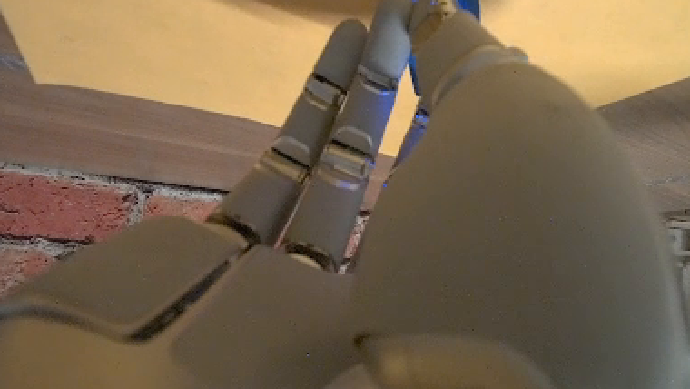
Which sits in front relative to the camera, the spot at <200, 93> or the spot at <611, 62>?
the spot at <611, 62>

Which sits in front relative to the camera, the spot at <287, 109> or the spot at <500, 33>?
the spot at <500, 33>

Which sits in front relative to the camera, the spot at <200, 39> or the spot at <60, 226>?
the spot at <200, 39>

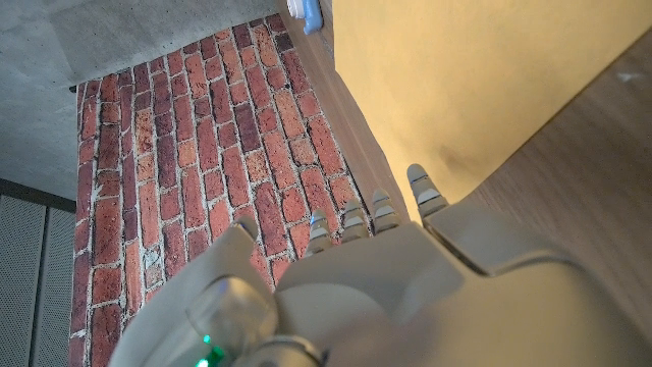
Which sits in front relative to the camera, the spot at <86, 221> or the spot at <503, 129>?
the spot at <503, 129>

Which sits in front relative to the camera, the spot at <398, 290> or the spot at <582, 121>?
the spot at <398, 290>

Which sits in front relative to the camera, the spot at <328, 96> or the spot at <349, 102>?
the spot at <349, 102>

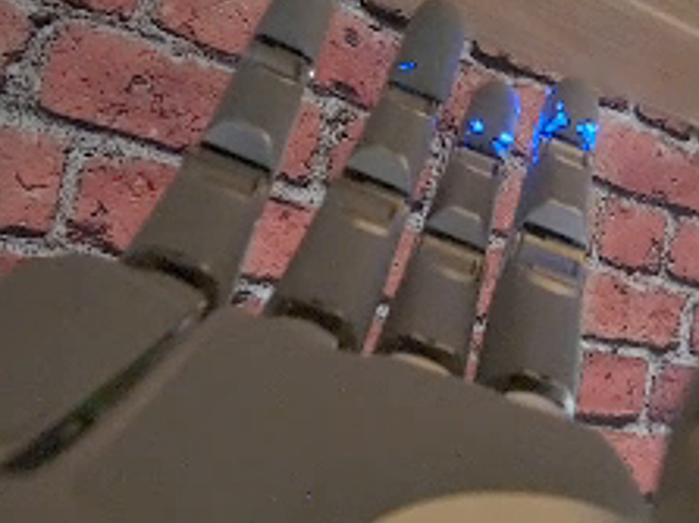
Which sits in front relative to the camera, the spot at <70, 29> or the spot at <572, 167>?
the spot at <572, 167>

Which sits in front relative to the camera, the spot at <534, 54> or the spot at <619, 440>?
the spot at <534, 54>

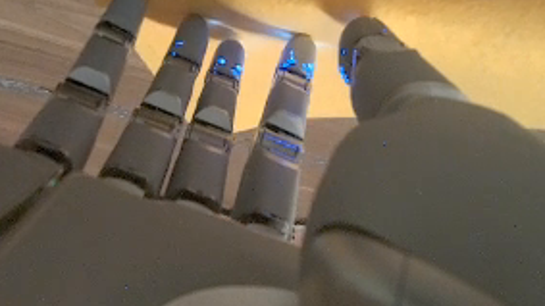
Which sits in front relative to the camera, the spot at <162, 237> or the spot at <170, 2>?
the spot at <162, 237>

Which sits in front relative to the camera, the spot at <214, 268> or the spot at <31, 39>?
the spot at <214, 268>

